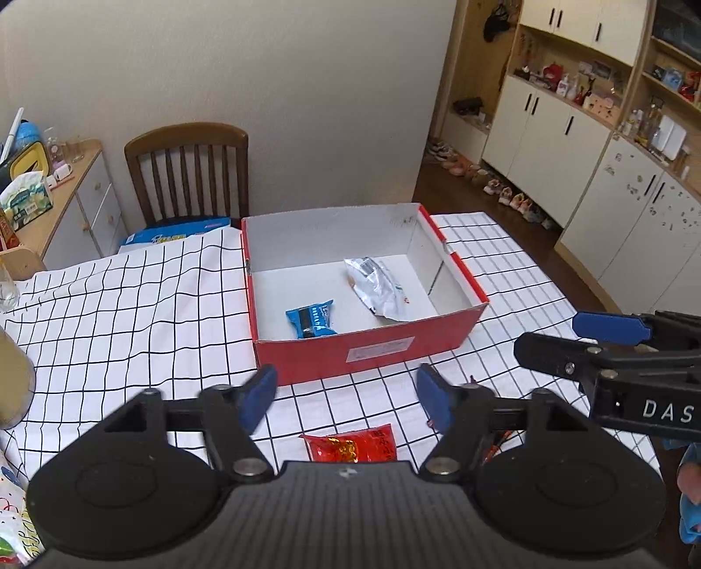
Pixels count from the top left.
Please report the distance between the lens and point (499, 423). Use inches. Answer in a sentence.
Point (499, 423) appears at a camera distance of 3.3in.

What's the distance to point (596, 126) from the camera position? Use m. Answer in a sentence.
Relative to the camera, point (596, 126) sits at a depth of 1.382m.

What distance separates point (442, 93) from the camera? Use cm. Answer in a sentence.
Point (442, 93) has a depth from the camera of 260.6cm.

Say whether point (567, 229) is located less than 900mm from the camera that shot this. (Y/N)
N

